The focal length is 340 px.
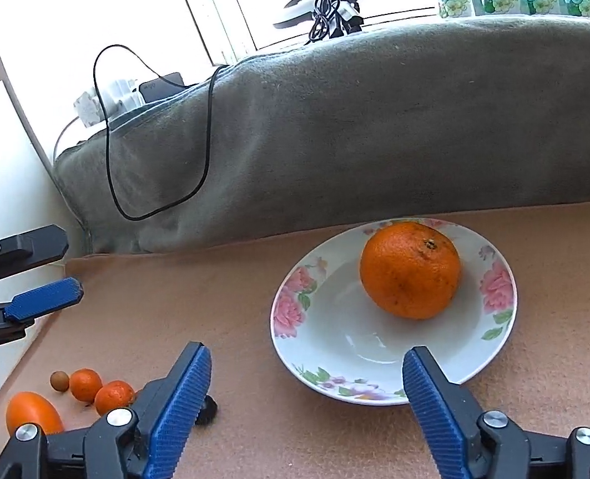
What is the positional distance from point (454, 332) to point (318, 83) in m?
0.216

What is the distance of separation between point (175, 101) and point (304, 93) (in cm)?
14.8

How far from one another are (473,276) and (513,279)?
0.124 ft

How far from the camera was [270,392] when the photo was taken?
234 mm

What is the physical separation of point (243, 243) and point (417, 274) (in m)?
0.222

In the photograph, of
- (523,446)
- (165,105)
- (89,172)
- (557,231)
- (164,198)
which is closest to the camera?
(523,446)

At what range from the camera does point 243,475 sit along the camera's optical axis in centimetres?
18.1

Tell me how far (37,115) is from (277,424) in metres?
0.578

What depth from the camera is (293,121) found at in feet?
0.919

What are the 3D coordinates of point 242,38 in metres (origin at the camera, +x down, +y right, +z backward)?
(-0.658, -0.174, -0.970)

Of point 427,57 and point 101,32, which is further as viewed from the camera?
point 101,32

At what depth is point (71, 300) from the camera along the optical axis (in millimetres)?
194

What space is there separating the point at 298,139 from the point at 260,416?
8.83 inches

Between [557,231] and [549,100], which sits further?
[557,231]

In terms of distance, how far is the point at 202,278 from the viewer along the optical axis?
1.262 feet

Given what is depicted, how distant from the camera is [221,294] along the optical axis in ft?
1.146

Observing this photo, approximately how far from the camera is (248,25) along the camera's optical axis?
3.197 ft

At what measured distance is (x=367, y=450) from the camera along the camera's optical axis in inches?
6.77

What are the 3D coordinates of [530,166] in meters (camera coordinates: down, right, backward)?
(-0.069, 0.209, -0.248)

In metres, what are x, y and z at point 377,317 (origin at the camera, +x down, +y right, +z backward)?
(0.059, 0.063, -0.252)

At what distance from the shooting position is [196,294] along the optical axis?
0.364m

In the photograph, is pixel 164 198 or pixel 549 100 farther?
pixel 164 198

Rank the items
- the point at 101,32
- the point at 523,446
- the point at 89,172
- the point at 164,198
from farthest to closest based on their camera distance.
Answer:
the point at 101,32 > the point at 89,172 > the point at 164,198 > the point at 523,446
